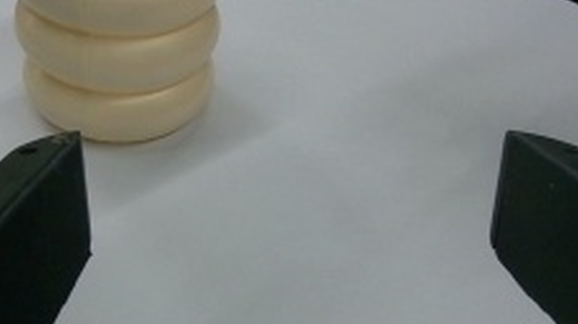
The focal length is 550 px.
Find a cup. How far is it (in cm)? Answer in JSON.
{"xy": [116, 13], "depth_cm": 22.9}
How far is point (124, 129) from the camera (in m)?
0.270
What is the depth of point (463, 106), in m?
0.358
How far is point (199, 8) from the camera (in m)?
0.252
